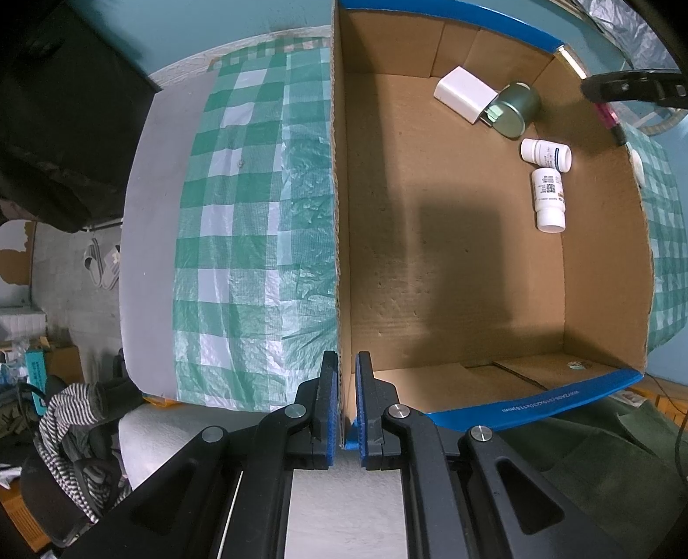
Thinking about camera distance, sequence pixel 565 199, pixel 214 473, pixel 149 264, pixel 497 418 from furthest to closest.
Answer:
pixel 149 264, pixel 565 199, pixel 497 418, pixel 214 473

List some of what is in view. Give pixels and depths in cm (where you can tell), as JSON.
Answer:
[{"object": "green tin", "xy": [517, 109], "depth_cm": 17.4}, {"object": "open cardboard box", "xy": [604, 273]}, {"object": "white block", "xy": [464, 97], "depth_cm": 19.1}]

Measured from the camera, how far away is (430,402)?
0.139m

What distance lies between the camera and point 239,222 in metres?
0.221

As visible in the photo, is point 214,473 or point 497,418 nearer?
point 214,473

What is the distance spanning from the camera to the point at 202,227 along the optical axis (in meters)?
0.223

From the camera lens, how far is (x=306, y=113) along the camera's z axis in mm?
225

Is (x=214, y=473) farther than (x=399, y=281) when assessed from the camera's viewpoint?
No

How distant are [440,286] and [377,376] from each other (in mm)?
87

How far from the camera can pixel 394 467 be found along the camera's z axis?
0.065 metres

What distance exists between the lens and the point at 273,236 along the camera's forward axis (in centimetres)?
21.9

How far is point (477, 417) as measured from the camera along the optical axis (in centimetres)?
10.8

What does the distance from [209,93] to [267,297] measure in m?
0.256

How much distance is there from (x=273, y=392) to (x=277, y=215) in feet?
0.498

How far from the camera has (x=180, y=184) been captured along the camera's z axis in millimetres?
227

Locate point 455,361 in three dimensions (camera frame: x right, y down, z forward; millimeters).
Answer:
(95, 69, 206)

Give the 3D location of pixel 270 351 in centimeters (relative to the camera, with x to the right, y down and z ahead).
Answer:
(-6.1, 6.0, 21.3)

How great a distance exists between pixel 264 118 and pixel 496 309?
0.284 metres
